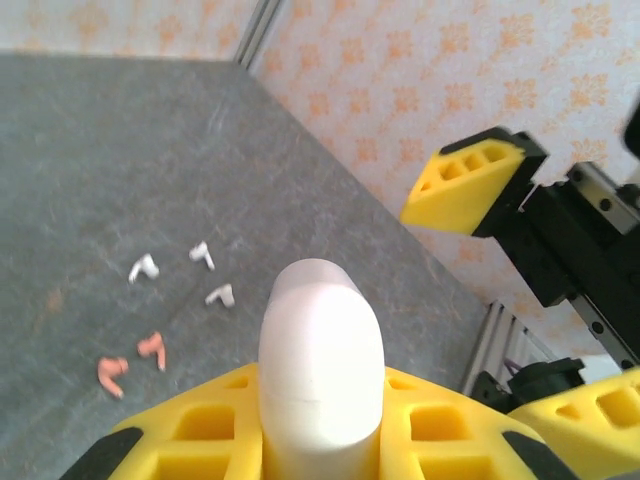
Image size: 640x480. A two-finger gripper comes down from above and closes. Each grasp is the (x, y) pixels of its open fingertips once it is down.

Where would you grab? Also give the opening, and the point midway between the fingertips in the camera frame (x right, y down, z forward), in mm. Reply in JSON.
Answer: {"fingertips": [[144, 249], [146, 292]], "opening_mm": 53, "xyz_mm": [-170, 29, 392]}

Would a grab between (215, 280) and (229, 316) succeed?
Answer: Yes

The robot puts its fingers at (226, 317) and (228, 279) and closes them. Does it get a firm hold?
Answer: Yes

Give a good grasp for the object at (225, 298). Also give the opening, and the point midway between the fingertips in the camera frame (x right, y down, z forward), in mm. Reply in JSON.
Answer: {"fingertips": [[217, 318], [225, 276]], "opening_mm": 56, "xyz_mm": [-100, 59, 422]}

